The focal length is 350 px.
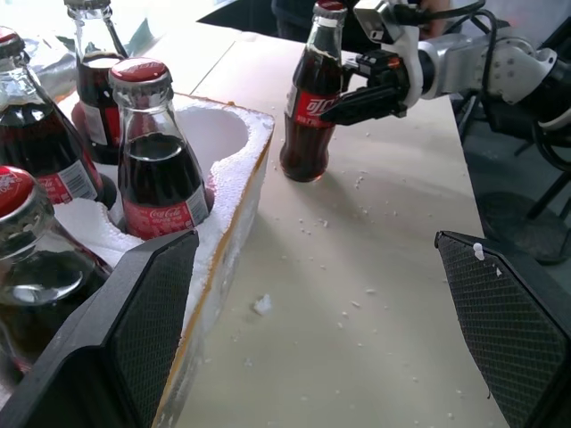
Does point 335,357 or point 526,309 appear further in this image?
point 335,357

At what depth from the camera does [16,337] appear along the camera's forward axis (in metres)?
0.126

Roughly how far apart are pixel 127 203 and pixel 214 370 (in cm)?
12.8

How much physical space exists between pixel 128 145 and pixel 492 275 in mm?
168

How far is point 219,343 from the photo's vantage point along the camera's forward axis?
9.99 inches

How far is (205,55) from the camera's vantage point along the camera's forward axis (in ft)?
1.902

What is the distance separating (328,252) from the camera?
0.327 m

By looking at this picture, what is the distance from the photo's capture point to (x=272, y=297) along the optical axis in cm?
28.5

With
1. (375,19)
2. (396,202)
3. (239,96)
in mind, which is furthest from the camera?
(239,96)

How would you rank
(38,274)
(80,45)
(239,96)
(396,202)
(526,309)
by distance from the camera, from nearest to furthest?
(526,309), (38,274), (80,45), (396,202), (239,96)

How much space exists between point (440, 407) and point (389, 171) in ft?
0.865

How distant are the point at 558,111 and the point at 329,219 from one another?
26.0cm

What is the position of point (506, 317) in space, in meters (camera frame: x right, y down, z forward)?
(0.045, 0.021, 0.071)

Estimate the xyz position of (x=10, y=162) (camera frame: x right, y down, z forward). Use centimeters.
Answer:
(-15.5, -3.0, 19.5)

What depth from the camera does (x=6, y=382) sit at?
0.135 m

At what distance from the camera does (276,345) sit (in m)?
0.258

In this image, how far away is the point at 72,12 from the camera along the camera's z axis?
0.223 metres

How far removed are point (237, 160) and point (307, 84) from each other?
0.397 ft

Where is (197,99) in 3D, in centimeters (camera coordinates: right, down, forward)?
(-7.5, -10.0, 29.9)

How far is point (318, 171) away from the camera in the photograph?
389 millimetres

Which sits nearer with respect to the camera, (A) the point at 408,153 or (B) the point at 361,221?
(B) the point at 361,221

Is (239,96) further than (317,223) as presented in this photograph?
Yes
